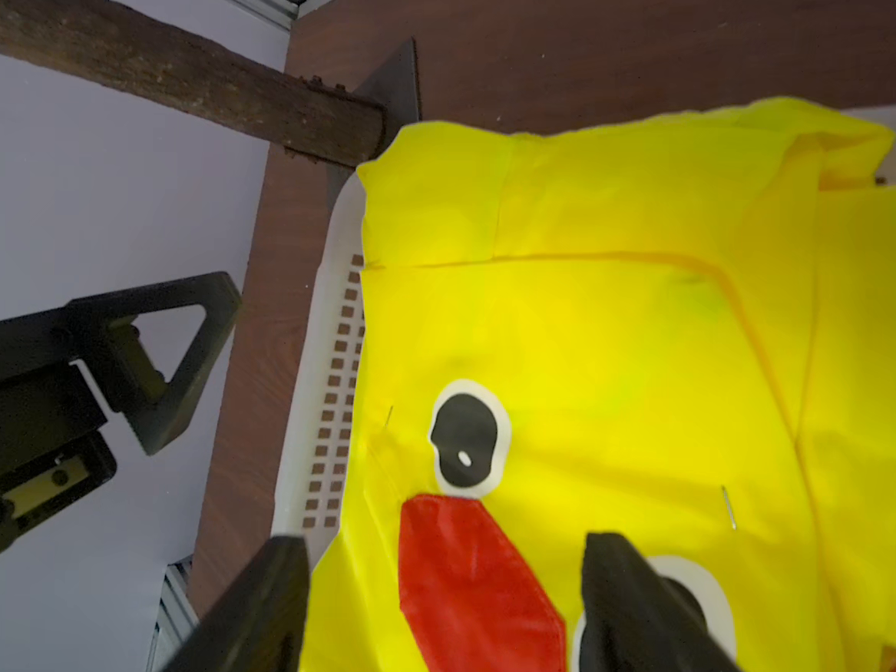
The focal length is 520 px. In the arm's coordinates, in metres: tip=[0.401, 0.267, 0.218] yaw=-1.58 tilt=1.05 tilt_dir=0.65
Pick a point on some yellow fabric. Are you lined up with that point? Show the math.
Yellow fabric: at (702, 309)
Where the gripper would land if lowered straight down: (672, 518)
Offset right in the image ≈ 0.024 m
Offset up in the image ≈ 0.056 m
Image right, in the arm's axes = (cos(yaw), sin(yaw)) = (cos(-1.58), sin(-1.58)) = (-0.009, -1.000)
Image up, in the arm's axes = (-sin(yaw), cos(yaw)) = (1.000, -0.009)
Move = offset right · image right + offset up · image up = 0.024 · (-0.009, -1.000) + 0.056 · (1.000, -0.009) = (0.056, -0.025) m
New position = tip + move = (0.401, 0.267) + (0.056, -0.025) = (0.457, 0.242) m
Length of the move = √(0.056² + (-0.025)²) = 0.061 m
Lined up (within 0.02 m)? 0.061 ≥ 0.02, so no
